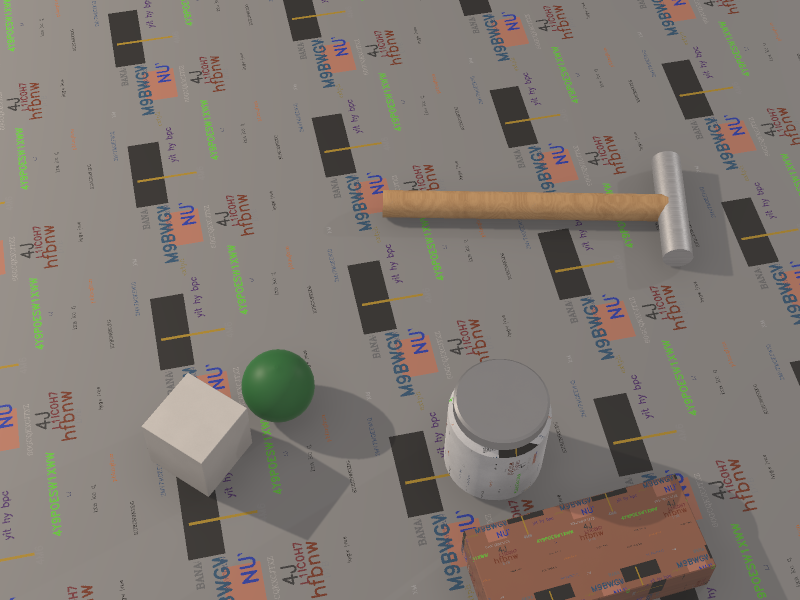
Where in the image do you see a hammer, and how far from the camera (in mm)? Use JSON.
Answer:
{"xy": [566, 206], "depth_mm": 1266}

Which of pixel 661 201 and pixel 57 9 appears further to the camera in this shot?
pixel 57 9

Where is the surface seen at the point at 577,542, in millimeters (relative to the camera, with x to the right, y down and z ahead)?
(134, 183, 1073)

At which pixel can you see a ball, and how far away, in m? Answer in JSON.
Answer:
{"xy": [278, 385], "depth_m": 1.122}

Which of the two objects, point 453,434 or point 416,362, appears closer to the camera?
point 453,434

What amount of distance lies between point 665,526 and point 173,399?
392 millimetres

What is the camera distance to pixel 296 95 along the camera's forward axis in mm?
1363

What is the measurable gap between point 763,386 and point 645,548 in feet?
0.68

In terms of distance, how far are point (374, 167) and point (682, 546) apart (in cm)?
45.9

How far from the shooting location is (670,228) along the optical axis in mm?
1252

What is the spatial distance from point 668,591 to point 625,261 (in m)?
0.31

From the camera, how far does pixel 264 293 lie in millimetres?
1237

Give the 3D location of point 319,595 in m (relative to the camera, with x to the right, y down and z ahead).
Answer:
(-0.061, 0.226, 1.085)

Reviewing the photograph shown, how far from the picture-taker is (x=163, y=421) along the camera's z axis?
1.10m

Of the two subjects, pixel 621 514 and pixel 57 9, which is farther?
pixel 57 9

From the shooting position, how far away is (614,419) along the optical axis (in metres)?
1.17

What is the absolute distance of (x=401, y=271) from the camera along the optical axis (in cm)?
125.2

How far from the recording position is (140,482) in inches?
44.68

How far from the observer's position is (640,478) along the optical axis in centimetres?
114.5
